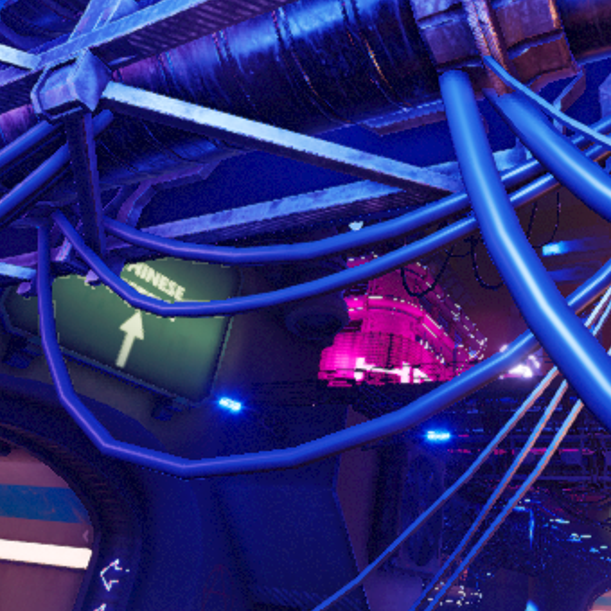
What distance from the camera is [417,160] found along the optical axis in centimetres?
496

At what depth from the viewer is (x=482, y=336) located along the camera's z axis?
233 feet

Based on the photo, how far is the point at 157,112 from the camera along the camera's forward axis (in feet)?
12.4

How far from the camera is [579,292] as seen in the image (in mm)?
3059

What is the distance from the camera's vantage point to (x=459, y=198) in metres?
3.65

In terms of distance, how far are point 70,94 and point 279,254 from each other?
1682 mm

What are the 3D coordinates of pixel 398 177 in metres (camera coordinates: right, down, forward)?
(0.66, -0.90, 3.87)

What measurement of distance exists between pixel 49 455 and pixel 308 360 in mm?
10404

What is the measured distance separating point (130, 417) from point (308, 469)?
5844mm

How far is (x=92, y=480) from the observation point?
76.1 ft

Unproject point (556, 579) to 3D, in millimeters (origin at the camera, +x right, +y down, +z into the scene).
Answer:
(21837, 23363, 49223)

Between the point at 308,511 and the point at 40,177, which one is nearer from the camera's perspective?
the point at 40,177

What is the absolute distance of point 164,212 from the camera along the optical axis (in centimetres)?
686

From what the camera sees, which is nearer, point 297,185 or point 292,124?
point 292,124

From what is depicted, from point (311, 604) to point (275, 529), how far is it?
303cm

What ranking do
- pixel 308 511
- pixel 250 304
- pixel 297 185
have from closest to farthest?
1. pixel 250 304
2. pixel 297 185
3. pixel 308 511

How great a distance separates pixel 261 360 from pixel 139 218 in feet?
58.6

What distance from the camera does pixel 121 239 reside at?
5.81 metres

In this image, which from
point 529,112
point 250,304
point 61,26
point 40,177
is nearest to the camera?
point 529,112

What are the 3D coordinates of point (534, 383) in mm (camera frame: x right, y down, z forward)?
(13005, 4334, 31248)

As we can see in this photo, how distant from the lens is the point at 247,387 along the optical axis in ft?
78.3

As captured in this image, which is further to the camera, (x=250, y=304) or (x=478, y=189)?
(x=250, y=304)

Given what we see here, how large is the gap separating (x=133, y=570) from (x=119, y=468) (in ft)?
11.9
